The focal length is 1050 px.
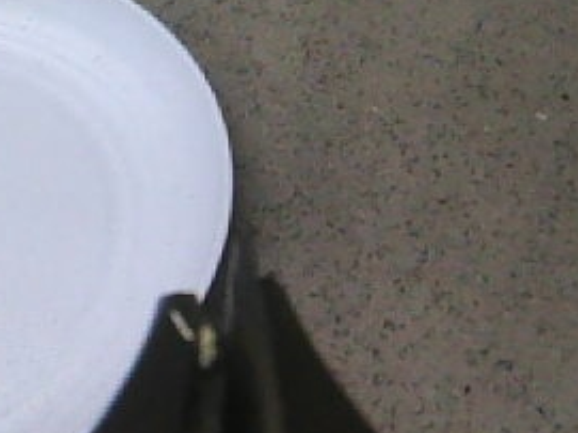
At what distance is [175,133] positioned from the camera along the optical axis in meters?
0.339

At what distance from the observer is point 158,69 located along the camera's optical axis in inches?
13.75

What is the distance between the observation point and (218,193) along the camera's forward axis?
314mm

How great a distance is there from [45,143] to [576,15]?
0.215 metres

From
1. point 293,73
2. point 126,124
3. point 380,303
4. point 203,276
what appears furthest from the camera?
point 293,73

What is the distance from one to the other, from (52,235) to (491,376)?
0.456 feet

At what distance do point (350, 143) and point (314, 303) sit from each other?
6.8 cm

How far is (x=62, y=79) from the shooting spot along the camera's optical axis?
1.197 feet

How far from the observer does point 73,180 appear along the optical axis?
1.130 ft

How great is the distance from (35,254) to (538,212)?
16.4 centimetres

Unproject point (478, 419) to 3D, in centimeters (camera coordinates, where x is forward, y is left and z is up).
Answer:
(31.0, -5.2, -5.6)

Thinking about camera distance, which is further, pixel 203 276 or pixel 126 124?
pixel 126 124

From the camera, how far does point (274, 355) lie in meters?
0.098

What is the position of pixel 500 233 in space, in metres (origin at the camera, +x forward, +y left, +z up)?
(0.350, -0.068, -0.005)

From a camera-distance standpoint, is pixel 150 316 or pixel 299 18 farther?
pixel 299 18

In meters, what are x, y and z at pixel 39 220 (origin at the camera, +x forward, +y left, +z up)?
(0.335, 0.080, -0.002)

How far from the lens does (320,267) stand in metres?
0.336

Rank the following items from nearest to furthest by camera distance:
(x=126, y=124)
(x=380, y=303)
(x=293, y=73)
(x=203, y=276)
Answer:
(x=203, y=276), (x=380, y=303), (x=126, y=124), (x=293, y=73)

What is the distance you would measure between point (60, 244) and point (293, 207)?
0.252 feet

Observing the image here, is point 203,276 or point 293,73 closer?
point 203,276

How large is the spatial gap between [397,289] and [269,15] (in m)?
0.130

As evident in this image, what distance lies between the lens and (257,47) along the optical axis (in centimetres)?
39.5

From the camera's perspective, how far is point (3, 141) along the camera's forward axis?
0.354 m
